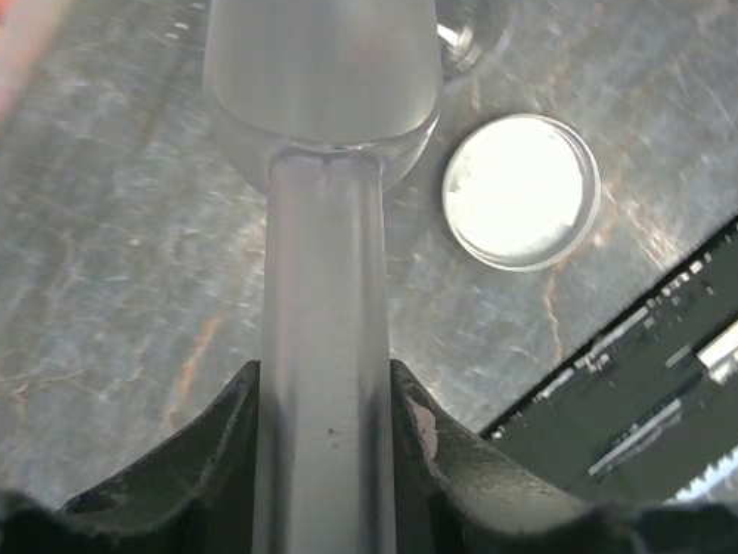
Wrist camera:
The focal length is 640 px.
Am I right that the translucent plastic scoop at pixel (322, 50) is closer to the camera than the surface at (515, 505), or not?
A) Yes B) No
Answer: B
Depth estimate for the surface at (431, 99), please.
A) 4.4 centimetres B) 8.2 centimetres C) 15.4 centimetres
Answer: C
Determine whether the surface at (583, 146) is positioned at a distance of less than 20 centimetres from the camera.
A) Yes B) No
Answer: B
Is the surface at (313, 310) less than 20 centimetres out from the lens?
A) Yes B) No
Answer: A
